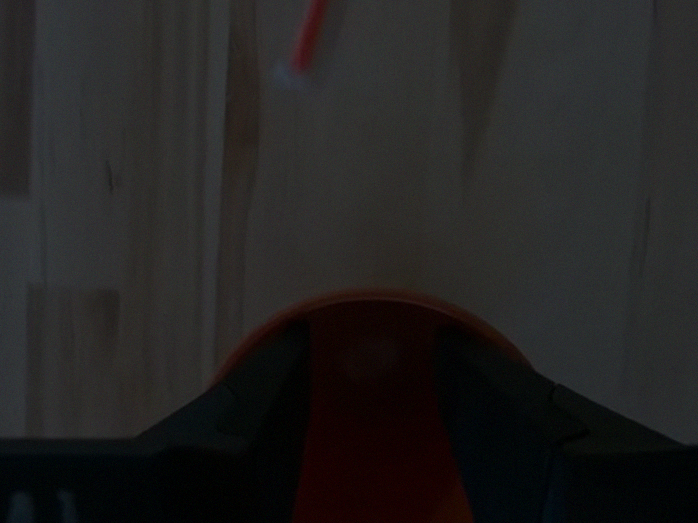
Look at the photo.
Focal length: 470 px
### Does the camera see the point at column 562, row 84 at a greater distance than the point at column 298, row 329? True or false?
True

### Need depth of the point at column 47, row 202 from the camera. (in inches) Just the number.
8.2

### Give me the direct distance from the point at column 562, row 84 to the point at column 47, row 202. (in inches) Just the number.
9.3

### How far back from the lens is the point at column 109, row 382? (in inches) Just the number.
8.3

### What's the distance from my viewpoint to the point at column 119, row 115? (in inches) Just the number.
8.2

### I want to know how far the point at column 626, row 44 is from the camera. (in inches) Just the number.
8.2

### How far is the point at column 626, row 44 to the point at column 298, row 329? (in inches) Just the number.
8.0

